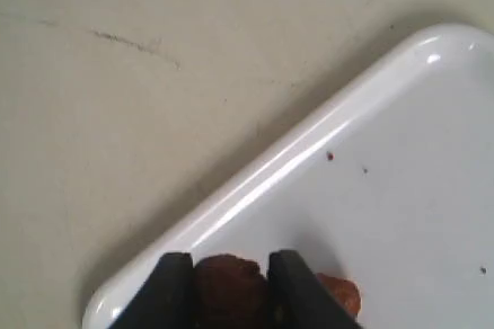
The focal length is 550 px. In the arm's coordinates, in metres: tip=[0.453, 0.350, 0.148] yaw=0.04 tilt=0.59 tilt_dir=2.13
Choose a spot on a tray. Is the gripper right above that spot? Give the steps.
Tray: pixel (430, 229)
Where the gripper would land: (231, 294)
Error right in the picture ≈ 0.050 m
Error up in the picture ≈ 0.014 m
Picture right, in the arm's axes = (cos(yaw), sin(yaw)) = (cos(0.04), sin(0.04)) = (0.999, 0.040)
Picture up, in the arm's axes = (-sin(yaw), cos(yaw)) = (-0.040, 0.999)
Move = error right × picture right + error up × picture up = 0.050 × (0.999, 0.040) + 0.014 × (-0.040, 0.999) = (0.049, 0.016) m
Target = tip + move = (0.453, 0.350) + (0.049, 0.016) = (0.502, 0.366) m
Distance to move = √(0.049² + 0.016²) = 0.052 m
Lined up (within 0.02 m)? 0.052 ≥ 0.02, so no
